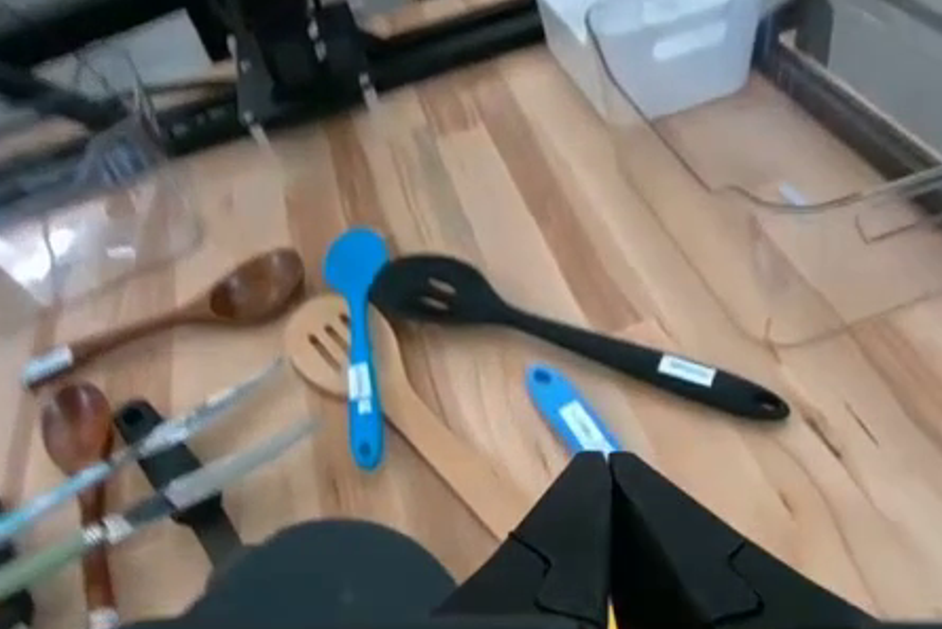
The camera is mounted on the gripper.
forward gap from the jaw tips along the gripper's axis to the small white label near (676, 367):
9.8 in.
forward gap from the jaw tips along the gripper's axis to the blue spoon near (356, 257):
14.8 in.
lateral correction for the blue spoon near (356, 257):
Left.
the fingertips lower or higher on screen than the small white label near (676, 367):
Lower.
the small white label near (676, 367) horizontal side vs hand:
Right.
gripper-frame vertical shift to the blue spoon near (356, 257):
Down: 1.7 in.
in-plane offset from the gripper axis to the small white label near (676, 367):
Right: 2.4 in / down: 3.0 in.
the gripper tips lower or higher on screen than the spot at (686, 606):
Higher.
